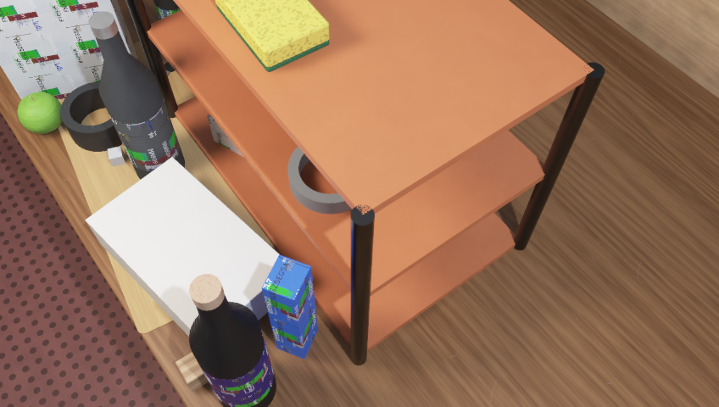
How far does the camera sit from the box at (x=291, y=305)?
765 millimeters
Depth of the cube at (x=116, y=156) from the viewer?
1056 millimeters
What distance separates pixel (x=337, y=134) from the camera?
647 millimeters
